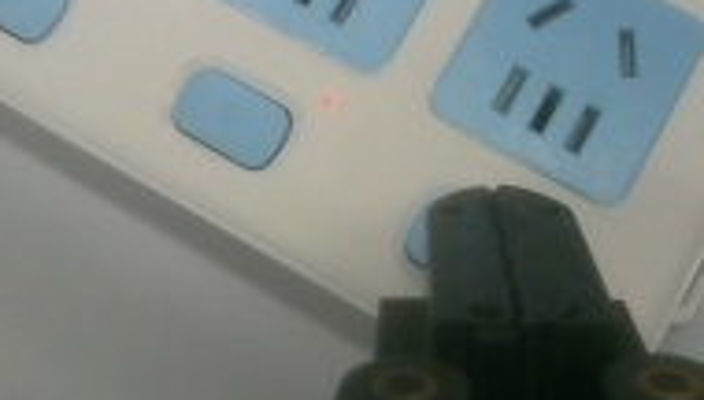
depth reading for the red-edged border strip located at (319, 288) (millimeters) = Red-edged border strip not visible
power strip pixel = (250, 35)
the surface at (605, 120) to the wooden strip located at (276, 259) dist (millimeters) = Not found
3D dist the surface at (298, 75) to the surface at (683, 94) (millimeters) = 61
